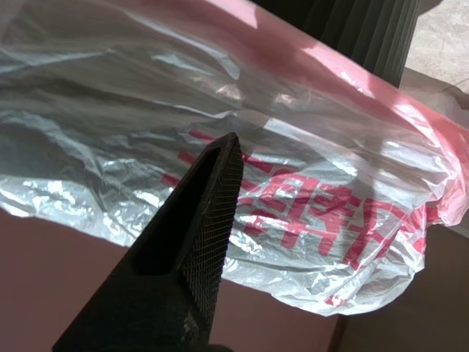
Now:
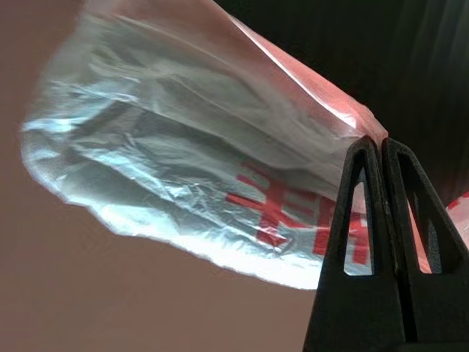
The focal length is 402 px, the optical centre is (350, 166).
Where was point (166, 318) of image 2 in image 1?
out of view
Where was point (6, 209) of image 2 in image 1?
out of view
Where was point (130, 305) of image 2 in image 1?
out of view
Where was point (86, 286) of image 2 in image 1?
out of view
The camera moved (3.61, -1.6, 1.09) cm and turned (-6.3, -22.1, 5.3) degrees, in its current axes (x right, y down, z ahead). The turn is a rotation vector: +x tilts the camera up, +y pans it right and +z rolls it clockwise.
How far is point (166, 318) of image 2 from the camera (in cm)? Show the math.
Match in image 1: out of view, so can't triangulate
Estimated depth ≈ 75.5 cm
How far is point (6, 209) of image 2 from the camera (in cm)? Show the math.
Match in image 1: out of view, so can't triangulate
Estimated depth ≈ 75.3 cm
